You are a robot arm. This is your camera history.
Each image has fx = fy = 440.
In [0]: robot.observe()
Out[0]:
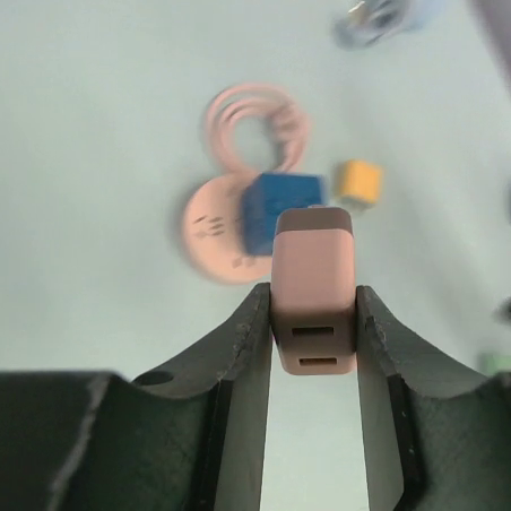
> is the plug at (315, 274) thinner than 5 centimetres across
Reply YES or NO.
YES
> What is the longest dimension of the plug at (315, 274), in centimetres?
5.5 centimetres
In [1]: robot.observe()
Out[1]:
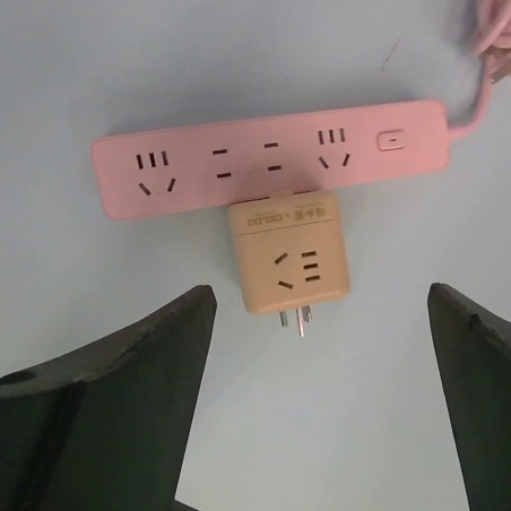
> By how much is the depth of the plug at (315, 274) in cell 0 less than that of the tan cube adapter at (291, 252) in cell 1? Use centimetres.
9.1 centimetres
